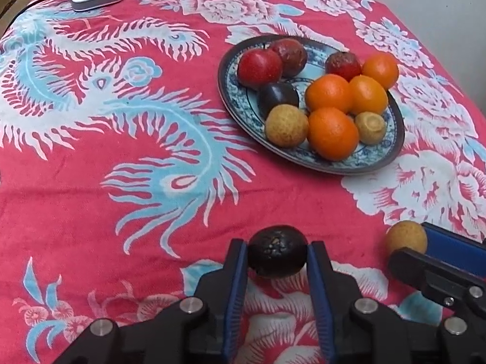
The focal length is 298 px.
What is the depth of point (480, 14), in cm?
50.7
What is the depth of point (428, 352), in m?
0.062
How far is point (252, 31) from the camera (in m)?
0.268
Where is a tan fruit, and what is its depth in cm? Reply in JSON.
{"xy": [405, 238], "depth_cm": 14.2}
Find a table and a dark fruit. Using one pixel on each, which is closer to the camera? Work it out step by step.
Table: at (44, 141), depth ≈ 14.4 cm
Dark fruit: at (277, 251), depth ≈ 11.7 cm
Depths: 11.7 < 14.4
Answer: dark fruit
